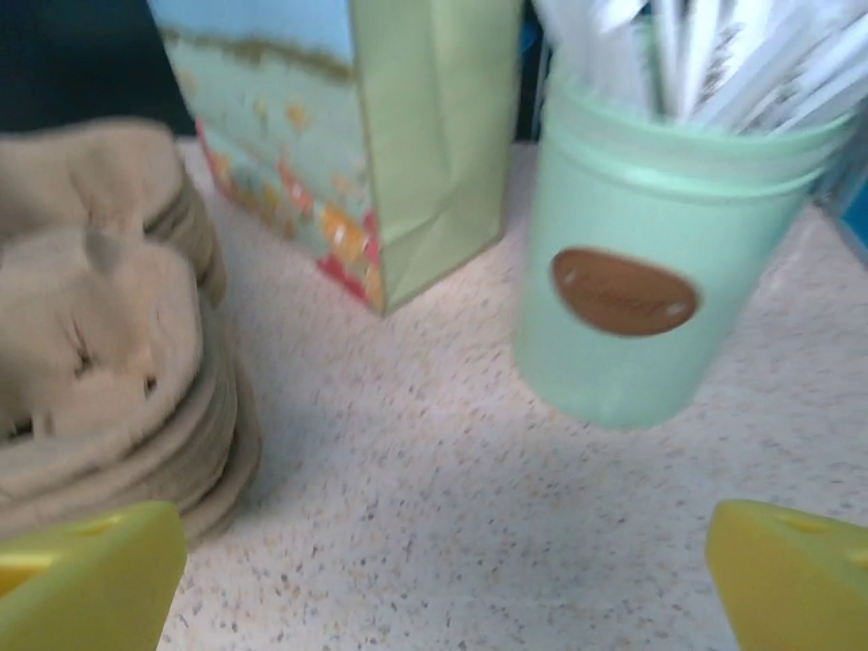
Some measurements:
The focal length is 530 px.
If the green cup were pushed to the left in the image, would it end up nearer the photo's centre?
Yes.
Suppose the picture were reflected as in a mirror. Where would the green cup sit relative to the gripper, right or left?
Left.
